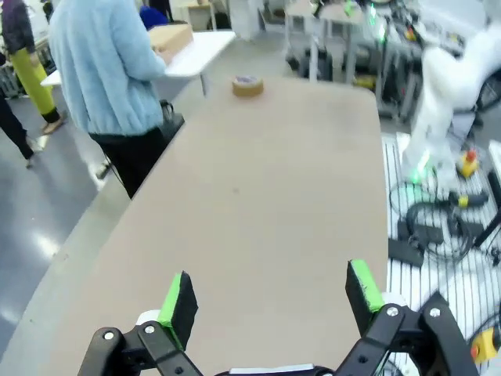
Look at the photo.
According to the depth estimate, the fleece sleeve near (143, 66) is 77 centimetres from the camera.
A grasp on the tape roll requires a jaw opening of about 10 centimetres.
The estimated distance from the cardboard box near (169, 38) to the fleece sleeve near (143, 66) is 55 centimetres.
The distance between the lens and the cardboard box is 118 centimetres.
